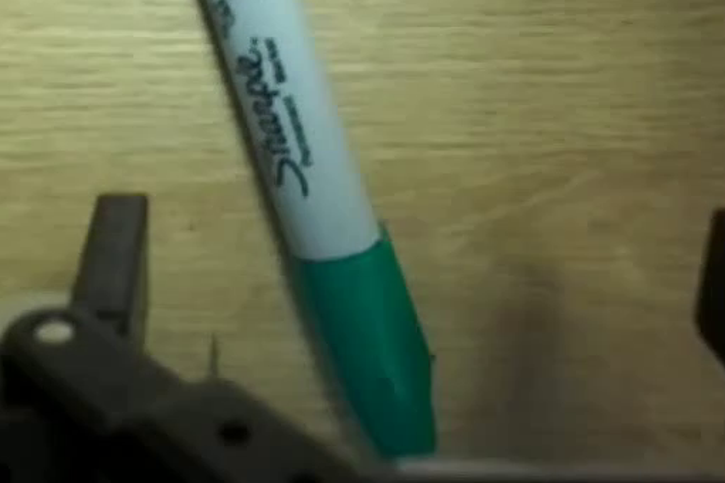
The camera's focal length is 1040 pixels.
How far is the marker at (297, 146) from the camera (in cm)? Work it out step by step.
Actual size ≈ 1.9 cm
Endpoints: (257, 162), (344, 130)
Size in pixels = √((344 - 257)² + (162 - 130)²) = 93 px
Depth = focal length × actual size / size in pixels = 1040 × 1.9 / 93 = 21.2 cm
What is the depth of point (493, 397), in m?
0.25
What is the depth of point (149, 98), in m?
0.23
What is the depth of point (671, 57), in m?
0.23
